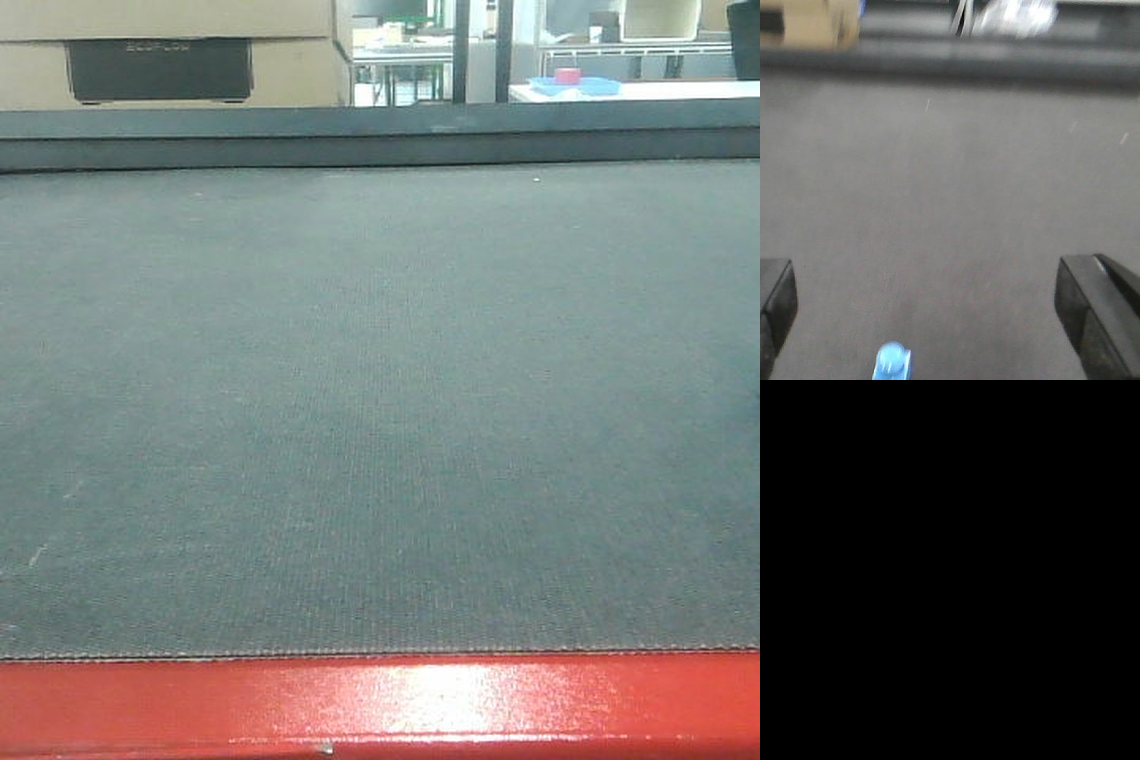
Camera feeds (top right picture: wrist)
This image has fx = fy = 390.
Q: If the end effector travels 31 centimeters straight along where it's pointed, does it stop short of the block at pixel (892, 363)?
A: no
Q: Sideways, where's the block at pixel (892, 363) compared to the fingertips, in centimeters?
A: left: 2.6 centimeters
